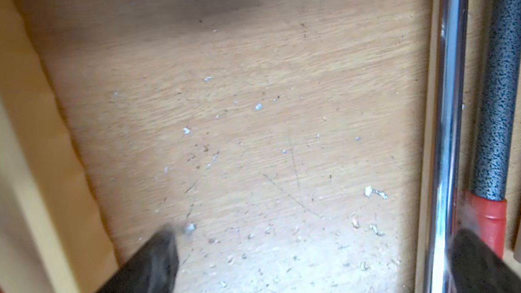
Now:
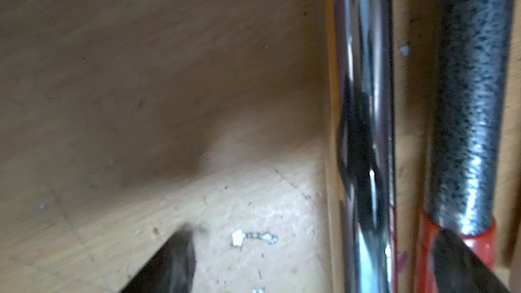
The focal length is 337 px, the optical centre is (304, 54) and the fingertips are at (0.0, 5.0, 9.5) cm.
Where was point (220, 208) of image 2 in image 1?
[362, 172]
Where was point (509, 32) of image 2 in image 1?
[515, 102]
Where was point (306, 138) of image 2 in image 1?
[409, 143]
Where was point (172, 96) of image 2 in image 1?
[351, 108]
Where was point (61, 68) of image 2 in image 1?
[308, 86]
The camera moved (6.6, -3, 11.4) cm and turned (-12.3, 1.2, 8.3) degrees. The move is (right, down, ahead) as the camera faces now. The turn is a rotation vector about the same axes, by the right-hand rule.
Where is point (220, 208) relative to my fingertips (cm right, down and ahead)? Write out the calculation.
Match in image 1: (362, 172)
Lens distortion: small
Corrected for the turn = (362, 172) rotated by (12.3, -1.2, -8.3) degrees = (363, 87)
Parallax in x = 363 - 220 = 143 px
Pixels from centre = 363 - 304 = 59 px
Depth = (focal length * move right - pixels from centre * move ahead) / parallax = (337 * 6.6 - 59 * 11.4) / 143 = (2224.2 - 672.6) / 143 = 1551.6 / 143 = 10.9 cm
Right of the camera ≈ -2.7 cm
Down from the camera ≈ 4.6 cm
From the fingertips = (right, down, depth) - fingertips = (-2.7, 4.6, 10.9) - (0.0, 5.0, 9.5) = (-2.7, -0.4, 1.4) cm
Between the fingers? maybe
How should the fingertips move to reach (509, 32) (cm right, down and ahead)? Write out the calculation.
Match in image 1: (515, 102)
Lens distortion: small, but non-square pixels can throw off triangulation
Depth by eye ≈ 9.4 cm
Right of the camera = (x - centre x) * depth / focal length = (509 - 304) * 9.4 / 337 = 5.7 cm
Down from the camera = (y - centre y) * depth / focal length = (32 - 54) * 9.4 / 337 = -0.6 cm
From the fingertips = (right, down, depth) - fingertips = (5.7, -0.6, 9.4) - (0.0, 5.0, 9.5) = (5.7, -5.6, -0.1) cm
Between the fingers? no
